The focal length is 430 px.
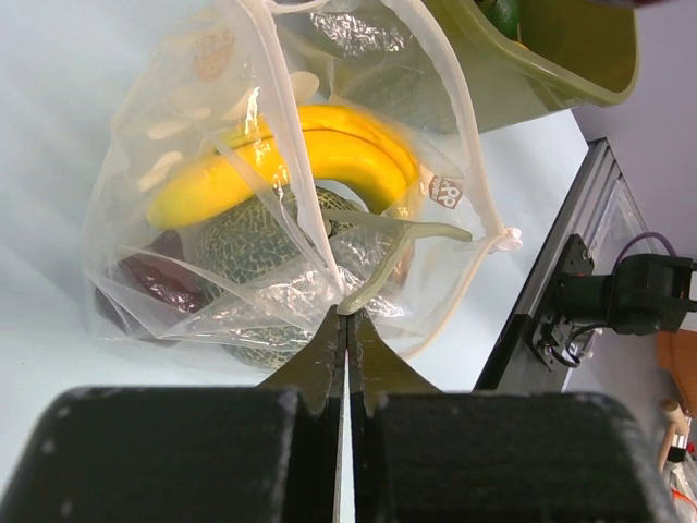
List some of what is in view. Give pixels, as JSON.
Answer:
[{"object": "curved yellow banana", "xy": [327, 153]}, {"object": "netted grey-green melon", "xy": [251, 234]}, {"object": "crinkly clear bag", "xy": [218, 131]}]

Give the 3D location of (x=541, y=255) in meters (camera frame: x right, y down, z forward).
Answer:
(0.259, -0.005, 0.576)

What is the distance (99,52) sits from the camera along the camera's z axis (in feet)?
0.891

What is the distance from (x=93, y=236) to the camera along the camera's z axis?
0.256 meters

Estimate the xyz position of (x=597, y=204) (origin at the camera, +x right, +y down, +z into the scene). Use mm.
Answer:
(390, -88, 668)

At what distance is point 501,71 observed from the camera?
0.934 ft

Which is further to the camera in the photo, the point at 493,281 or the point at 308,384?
the point at 493,281

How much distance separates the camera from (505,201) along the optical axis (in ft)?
1.727

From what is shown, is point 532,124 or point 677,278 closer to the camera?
point 677,278

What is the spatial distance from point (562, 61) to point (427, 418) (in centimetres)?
49.7

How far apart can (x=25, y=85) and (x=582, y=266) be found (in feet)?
2.113

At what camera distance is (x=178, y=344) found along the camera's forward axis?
282 mm

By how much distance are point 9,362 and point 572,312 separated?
1.860ft

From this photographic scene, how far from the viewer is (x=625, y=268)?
19.06 inches

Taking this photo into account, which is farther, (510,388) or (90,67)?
(510,388)

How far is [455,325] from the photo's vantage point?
1.492 ft

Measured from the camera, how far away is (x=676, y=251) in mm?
778

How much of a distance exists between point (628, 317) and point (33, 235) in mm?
556
